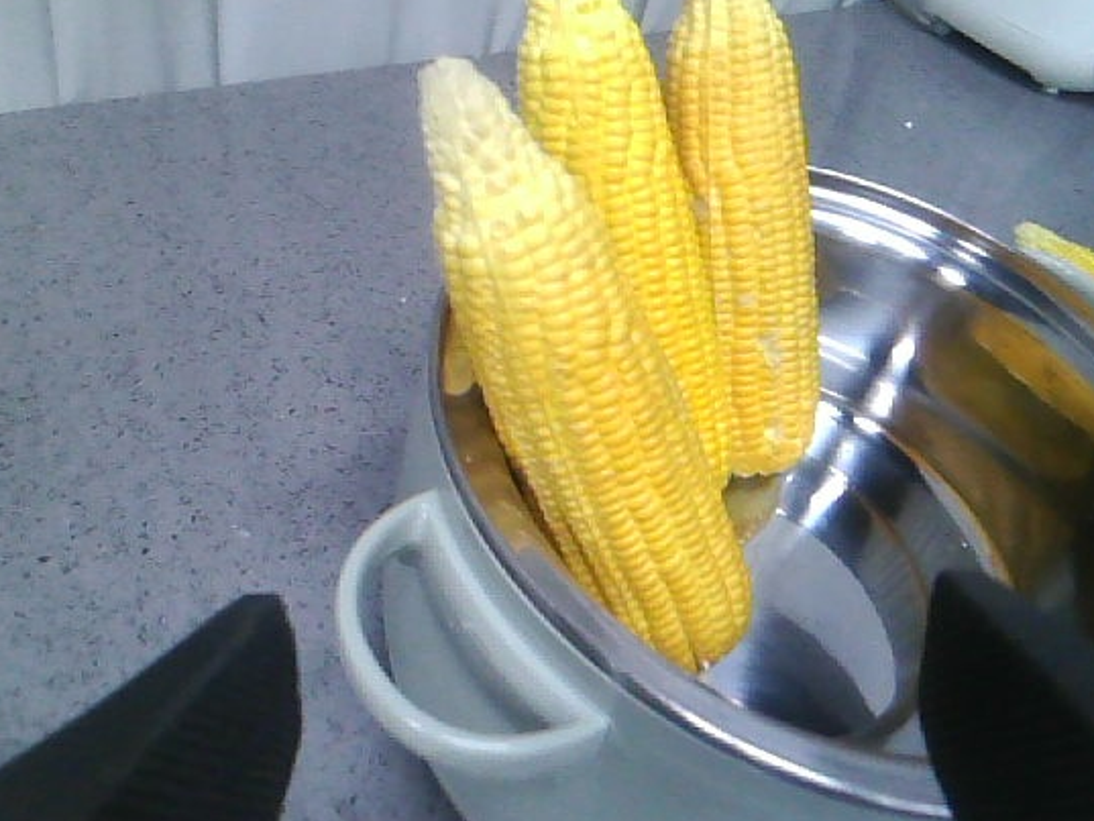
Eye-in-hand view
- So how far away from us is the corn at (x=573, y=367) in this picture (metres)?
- ~0.241 metres
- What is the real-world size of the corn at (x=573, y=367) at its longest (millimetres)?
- ~178 millimetres
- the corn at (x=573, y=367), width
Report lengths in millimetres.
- ~45 millimetres
